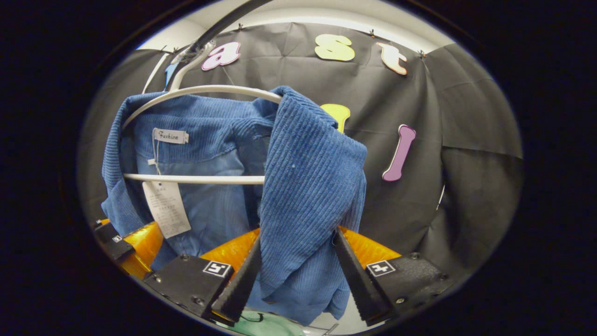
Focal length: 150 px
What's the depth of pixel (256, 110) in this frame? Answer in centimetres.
12.8 centimetres from the camera.
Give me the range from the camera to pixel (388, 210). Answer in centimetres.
About 62.9 centimetres.
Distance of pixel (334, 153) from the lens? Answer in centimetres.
Its depth is about 10.0 centimetres.
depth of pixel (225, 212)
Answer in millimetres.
147 millimetres, roughly.
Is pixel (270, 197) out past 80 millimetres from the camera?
yep
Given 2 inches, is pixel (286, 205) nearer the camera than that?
nope
